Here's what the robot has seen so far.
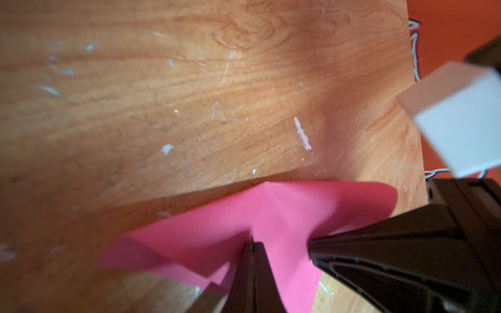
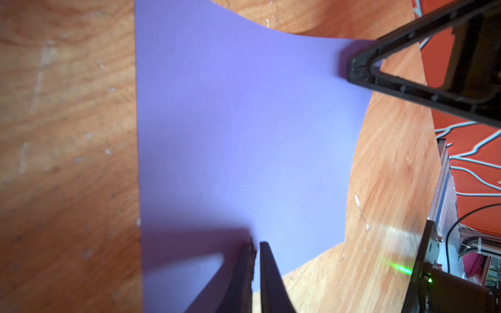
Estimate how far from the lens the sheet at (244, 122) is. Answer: 0.094m
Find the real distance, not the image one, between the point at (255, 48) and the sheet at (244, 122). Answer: 0.041m
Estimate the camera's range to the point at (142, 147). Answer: 0.070m
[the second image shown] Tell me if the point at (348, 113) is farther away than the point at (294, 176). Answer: Yes
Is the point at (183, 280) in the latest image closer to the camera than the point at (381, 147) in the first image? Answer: Yes
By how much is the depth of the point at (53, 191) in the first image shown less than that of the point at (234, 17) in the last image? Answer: 0.039m
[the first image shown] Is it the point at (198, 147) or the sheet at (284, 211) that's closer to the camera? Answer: The point at (198, 147)
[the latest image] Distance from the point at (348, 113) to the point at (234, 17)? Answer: 0.117m
